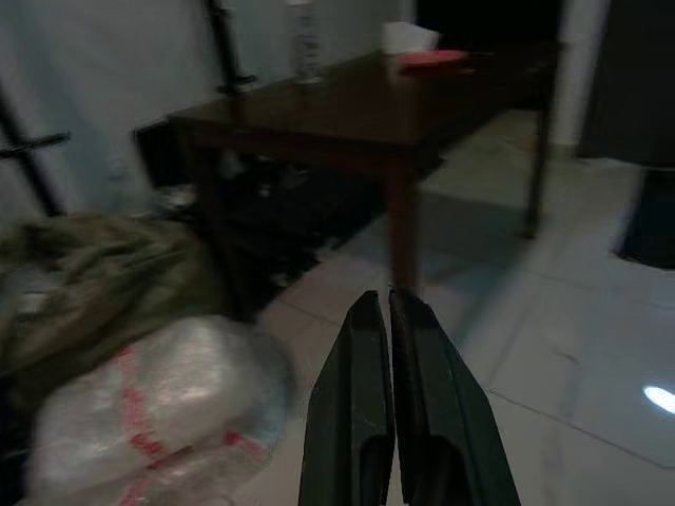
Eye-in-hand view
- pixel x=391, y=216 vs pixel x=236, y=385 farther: Pixel x=236, y=385.
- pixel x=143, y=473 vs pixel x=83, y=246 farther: Pixel x=83, y=246.
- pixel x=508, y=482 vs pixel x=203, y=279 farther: Pixel x=203, y=279.
